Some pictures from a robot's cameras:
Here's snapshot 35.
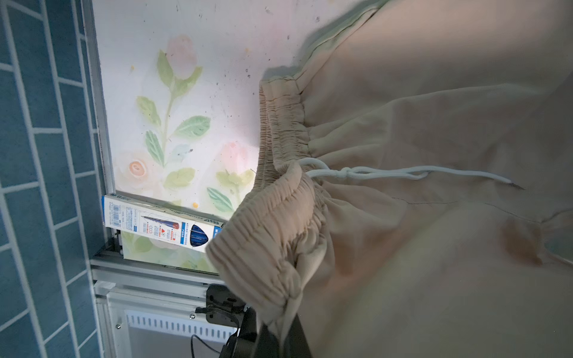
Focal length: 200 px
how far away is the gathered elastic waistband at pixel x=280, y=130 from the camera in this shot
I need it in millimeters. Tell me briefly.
Maybe 225 millimeters.
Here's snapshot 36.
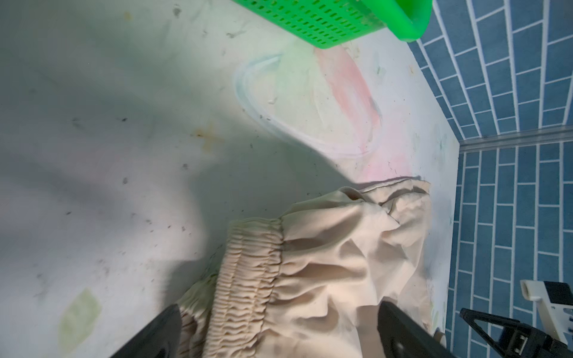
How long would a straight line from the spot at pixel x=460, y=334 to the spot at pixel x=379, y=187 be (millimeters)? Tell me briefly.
~673 millimeters
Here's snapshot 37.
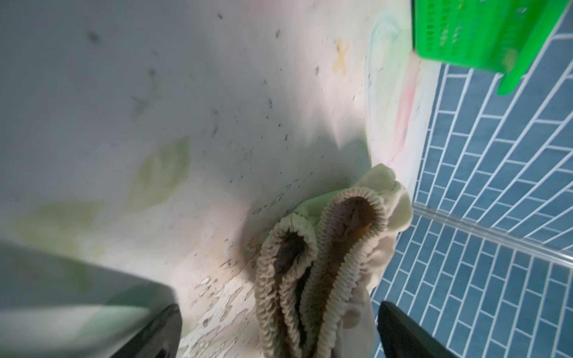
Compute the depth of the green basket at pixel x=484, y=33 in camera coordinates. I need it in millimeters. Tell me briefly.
Estimated at 175 millimeters.
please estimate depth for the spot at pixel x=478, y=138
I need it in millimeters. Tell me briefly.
506 millimeters or so.
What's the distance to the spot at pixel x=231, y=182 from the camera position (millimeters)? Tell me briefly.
Somewhere near 101 millimeters.
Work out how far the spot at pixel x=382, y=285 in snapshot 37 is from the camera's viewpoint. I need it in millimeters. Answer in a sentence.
The depth is 804 millimeters.
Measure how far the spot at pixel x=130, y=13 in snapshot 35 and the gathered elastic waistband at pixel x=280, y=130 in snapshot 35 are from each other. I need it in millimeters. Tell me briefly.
About 234 millimeters.
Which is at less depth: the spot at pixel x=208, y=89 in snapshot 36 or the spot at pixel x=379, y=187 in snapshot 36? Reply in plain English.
The spot at pixel x=208, y=89 in snapshot 36, by the look of it.
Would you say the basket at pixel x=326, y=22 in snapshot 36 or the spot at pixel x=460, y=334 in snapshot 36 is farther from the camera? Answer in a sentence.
That would be the spot at pixel x=460, y=334 in snapshot 36.
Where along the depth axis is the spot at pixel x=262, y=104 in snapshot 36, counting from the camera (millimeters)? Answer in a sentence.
Its depth is about 193 millimeters.
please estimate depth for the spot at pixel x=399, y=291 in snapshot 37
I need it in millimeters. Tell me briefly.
774 millimeters, roughly.
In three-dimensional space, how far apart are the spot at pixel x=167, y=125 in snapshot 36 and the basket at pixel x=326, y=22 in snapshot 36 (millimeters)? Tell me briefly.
~161 millimeters
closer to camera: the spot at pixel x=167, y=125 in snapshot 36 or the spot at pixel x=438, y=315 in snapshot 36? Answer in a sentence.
It looks like the spot at pixel x=167, y=125 in snapshot 36 is nearer.
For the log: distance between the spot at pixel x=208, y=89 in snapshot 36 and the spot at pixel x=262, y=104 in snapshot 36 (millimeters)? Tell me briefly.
Somewhere around 52 millimeters.
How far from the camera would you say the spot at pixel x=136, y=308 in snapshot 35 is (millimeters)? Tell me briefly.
367 millimeters from the camera.
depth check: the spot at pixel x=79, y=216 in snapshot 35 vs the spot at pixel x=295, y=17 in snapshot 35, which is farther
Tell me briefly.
Probably the spot at pixel x=79, y=216 in snapshot 35.
